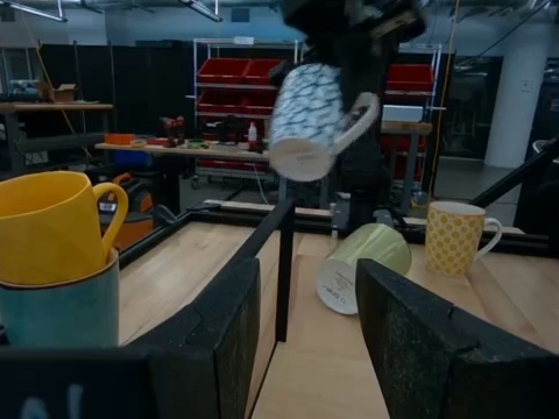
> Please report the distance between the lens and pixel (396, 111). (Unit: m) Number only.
2.92
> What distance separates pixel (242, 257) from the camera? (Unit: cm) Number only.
19
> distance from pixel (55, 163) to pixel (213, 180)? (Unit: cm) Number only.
171
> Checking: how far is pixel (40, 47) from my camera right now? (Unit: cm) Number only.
485
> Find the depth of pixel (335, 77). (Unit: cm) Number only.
40
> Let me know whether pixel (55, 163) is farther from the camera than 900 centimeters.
Nope
